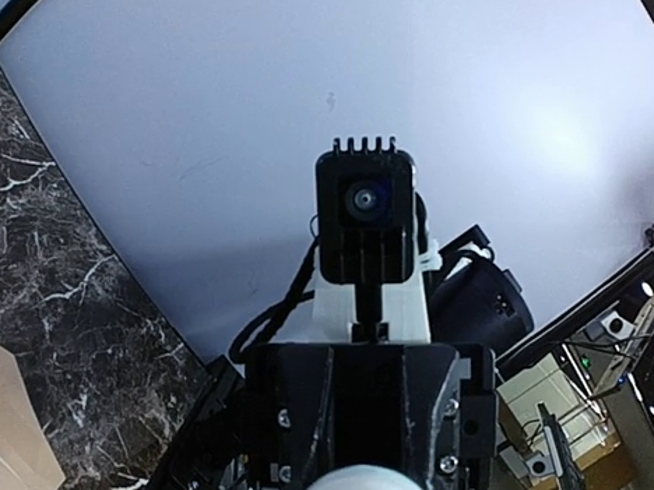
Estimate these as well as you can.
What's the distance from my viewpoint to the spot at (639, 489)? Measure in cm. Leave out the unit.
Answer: 401.2
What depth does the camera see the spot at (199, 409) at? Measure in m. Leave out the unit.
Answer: 0.617
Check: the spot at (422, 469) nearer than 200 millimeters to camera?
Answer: Yes
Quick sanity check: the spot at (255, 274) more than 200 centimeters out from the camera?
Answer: No
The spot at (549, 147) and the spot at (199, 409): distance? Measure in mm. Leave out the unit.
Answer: 650
